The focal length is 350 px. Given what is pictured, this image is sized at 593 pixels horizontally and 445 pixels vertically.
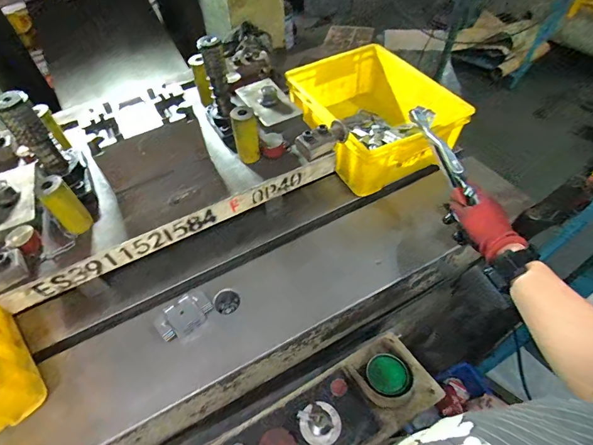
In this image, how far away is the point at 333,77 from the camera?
0.902m

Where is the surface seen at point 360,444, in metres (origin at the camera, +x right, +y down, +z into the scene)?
(0.103, 0.363, 0.583)

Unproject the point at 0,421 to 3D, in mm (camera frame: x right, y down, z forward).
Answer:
(-420, 282, 473)

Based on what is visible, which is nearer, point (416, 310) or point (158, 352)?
point (158, 352)

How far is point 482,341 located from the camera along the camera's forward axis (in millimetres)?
1468

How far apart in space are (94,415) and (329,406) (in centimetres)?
37.9

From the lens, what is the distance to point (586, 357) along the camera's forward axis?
16.00 inches

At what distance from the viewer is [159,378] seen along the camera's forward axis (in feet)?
1.824

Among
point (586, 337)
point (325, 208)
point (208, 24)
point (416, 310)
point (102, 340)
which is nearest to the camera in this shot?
point (586, 337)

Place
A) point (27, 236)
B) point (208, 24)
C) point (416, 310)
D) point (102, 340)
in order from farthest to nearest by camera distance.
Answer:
1. point (416, 310)
2. point (208, 24)
3. point (102, 340)
4. point (27, 236)

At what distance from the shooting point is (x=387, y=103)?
3.029 feet

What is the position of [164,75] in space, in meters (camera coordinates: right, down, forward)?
(-0.492, -0.546, 1.271)

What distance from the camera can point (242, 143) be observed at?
60.2 centimetres

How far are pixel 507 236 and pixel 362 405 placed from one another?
1.196 ft

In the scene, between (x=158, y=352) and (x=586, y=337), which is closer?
(x=586, y=337)

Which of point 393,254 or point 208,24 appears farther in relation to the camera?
point 208,24

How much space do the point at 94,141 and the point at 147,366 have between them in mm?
375

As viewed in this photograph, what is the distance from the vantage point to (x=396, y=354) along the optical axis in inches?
26.13

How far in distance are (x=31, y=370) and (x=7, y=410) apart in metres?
0.062

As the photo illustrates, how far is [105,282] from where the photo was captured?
615mm

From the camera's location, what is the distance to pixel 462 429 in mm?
297

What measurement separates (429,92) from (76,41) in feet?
3.559

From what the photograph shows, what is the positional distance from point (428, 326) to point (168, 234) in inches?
51.48
